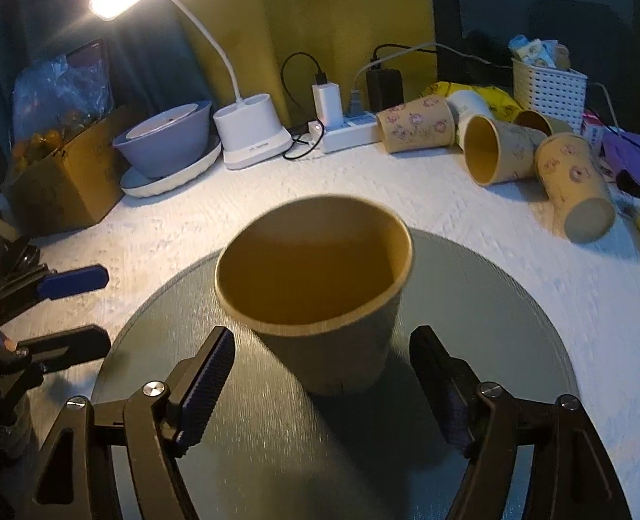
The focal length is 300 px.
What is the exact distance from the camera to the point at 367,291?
0.477 ft

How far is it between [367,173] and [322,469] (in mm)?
282

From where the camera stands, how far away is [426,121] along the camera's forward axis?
0.962 ft

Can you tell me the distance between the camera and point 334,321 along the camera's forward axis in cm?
8.2

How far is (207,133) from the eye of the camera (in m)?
0.388

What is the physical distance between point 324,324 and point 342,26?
1.332 feet

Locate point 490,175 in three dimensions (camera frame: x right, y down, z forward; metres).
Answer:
(0.170, -0.083, 0.251)

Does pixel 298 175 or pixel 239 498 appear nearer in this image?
pixel 239 498

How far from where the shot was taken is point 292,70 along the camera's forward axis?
1.205ft

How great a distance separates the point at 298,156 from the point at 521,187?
27.8 centimetres

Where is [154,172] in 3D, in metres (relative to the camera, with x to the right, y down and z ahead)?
(-0.239, -0.125, 0.367)

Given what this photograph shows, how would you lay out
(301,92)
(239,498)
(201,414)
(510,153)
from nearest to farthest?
(201,414), (239,498), (510,153), (301,92)

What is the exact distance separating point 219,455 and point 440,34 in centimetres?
54.2

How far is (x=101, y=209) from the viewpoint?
1.148 feet

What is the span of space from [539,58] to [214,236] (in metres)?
0.471

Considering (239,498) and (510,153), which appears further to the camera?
(510,153)

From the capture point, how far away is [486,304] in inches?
6.42

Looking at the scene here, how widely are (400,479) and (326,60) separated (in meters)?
0.461

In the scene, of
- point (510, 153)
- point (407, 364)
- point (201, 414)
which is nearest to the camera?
point (201, 414)

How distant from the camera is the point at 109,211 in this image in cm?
37.1

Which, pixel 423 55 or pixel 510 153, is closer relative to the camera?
pixel 510 153

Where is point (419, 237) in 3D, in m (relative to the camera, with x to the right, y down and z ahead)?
(0.077, -0.017, 0.220)

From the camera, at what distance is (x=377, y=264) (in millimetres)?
130
